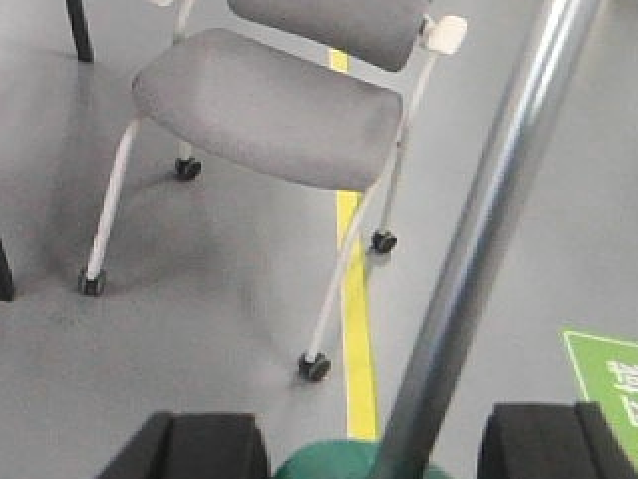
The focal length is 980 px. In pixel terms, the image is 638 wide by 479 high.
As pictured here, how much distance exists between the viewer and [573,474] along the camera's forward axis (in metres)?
0.094

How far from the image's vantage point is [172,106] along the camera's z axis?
168.2cm

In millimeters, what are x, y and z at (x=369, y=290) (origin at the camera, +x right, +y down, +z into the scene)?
(111, 111, 2153)

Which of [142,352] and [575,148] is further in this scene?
[575,148]

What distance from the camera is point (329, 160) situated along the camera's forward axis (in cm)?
166.0

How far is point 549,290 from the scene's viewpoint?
2307mm

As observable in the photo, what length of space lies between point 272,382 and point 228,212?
0.548 meters

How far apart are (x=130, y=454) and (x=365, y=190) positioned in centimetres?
160.7

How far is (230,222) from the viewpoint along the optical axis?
222.6 cm

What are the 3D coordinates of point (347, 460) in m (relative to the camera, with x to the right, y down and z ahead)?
(0.003, 0.024, 0.109)

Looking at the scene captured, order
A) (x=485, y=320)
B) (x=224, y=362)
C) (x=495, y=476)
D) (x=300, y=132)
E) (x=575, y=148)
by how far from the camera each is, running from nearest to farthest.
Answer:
1. (x=495, y=476)
2. (x=300, y=132)
3. (x=224, y=362)
4. (x=485, y=320)
5. (x=575, y=148)

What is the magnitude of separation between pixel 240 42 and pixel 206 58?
11.5 cm

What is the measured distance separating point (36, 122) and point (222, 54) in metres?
0.694

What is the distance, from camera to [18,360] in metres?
1.729

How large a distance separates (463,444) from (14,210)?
3.358 feet

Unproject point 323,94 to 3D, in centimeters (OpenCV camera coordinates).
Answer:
(1.0, -27.1, 185.0)

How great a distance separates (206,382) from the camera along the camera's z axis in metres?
1.789

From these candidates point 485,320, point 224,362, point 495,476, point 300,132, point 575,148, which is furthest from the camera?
point 575,148

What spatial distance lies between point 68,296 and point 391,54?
0.778 meters

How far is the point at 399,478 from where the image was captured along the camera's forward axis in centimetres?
10.3

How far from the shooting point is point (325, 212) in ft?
7.749

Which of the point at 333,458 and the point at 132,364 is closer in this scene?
the point at 333,458

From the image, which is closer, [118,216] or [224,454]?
[224,454]
